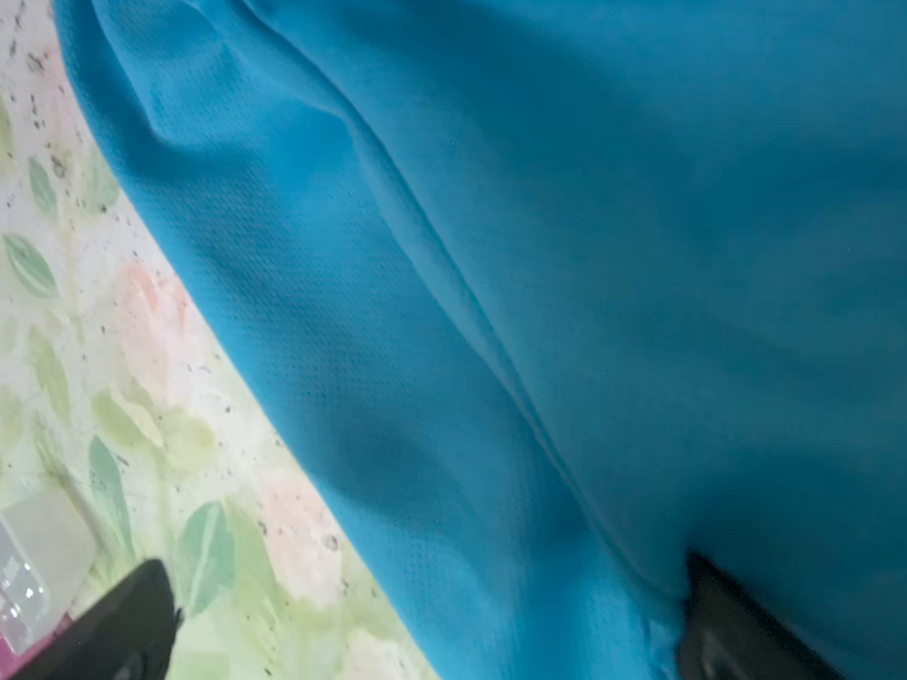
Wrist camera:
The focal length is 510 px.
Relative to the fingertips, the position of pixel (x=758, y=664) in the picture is lower.
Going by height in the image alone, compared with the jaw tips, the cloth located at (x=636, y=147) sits higher.
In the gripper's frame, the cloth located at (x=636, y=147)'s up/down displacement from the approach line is 7 cm up.
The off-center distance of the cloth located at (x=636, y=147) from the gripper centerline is 4 cm right.
